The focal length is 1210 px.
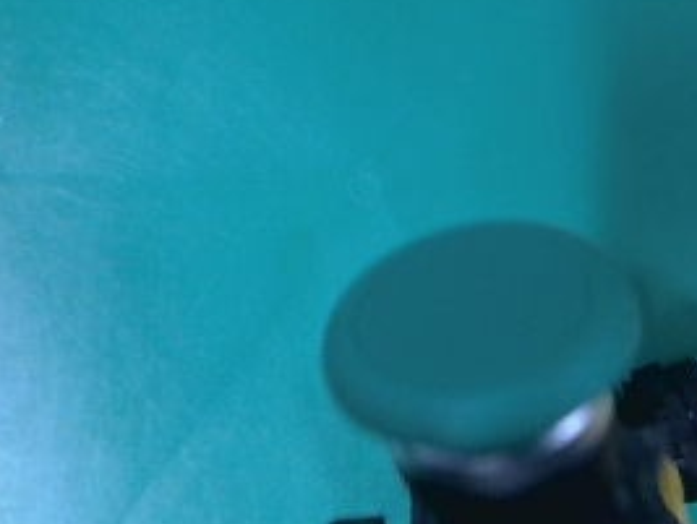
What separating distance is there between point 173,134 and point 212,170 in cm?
1.2

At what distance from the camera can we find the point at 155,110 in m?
0.270

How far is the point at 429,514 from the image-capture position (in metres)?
0.152

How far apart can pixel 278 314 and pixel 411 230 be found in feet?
0.114

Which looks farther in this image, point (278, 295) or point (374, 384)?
point (278, 295)

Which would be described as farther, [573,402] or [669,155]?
[669,155]

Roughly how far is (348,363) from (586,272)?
0.031m

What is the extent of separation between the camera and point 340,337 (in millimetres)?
152

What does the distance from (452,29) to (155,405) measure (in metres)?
0.106

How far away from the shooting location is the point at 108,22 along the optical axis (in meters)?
0.268

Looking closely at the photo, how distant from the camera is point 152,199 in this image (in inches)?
10.73

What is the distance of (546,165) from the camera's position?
0.270 meters

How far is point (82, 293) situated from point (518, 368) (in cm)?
15.4

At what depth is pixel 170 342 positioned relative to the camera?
0.907 feet

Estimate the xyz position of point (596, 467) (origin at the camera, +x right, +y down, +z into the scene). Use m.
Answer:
(0.029, 0.024, 0.145)

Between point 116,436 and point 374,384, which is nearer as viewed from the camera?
point 374,384

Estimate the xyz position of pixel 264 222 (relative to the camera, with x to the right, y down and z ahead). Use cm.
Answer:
(-1.8, -0.9, 27.3)

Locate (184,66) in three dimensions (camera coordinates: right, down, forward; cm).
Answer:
(-3.6, -4.3, 26.9)

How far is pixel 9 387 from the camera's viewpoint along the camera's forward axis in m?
0.278

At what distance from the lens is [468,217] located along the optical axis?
27.2 centimetres
